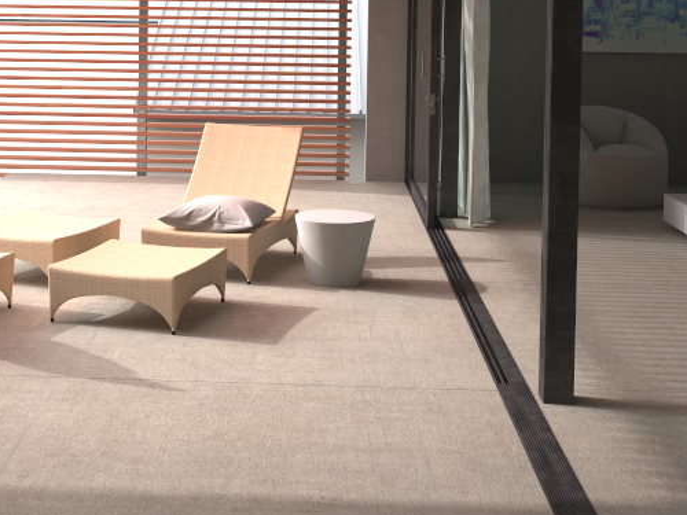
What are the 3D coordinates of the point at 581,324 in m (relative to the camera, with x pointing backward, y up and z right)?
(-6.47, -0.33, 1.22)

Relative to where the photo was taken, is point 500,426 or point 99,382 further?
point 99,382

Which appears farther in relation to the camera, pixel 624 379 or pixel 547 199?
pixel 624 379

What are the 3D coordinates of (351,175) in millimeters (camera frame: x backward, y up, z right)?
(-14623, 983, 91)

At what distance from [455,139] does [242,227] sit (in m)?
2.72

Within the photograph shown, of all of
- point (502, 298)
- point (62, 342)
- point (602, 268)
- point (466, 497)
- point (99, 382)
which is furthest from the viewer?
point (602, 268)

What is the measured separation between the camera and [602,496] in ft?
14.1

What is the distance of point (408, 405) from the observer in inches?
204

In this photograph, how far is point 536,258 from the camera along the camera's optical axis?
808 centimetres

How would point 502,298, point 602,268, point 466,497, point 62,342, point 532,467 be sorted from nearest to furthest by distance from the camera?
point 466,497
point 532,467
point 62,342
point 502,298
point 602,268

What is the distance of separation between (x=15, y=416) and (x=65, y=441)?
35cm

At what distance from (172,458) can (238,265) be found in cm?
275

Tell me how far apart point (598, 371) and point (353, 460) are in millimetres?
1579

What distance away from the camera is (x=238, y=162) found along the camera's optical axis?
26.4 ft

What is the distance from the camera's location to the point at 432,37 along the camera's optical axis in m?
8.74

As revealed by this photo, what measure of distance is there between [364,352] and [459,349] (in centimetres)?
46

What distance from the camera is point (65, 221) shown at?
7.51m

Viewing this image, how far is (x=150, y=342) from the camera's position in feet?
19.5

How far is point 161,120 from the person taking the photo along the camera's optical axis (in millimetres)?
14456

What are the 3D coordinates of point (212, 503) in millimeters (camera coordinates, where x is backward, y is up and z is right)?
(-4149, -793, -434)

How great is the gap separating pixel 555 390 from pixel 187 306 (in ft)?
7.40

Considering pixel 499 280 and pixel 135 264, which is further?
pixel 499 280

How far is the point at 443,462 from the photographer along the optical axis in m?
4.59
